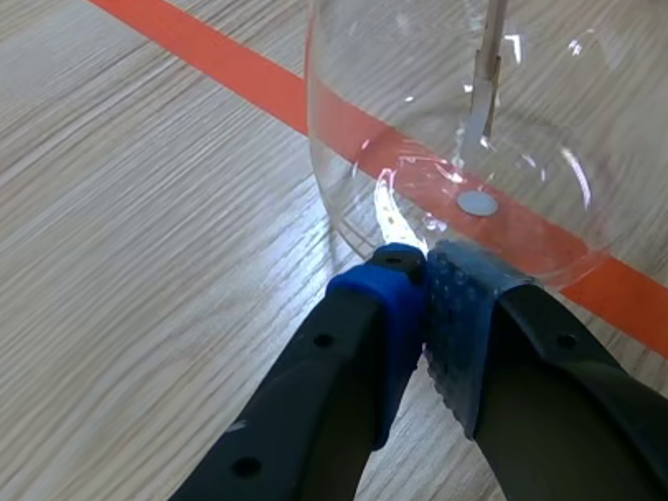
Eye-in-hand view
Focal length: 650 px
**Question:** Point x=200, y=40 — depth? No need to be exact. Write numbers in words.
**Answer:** twenty-five centimetres

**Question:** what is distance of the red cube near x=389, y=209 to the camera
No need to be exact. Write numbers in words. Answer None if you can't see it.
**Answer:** None

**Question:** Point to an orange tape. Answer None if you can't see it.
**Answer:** x=174, y=25

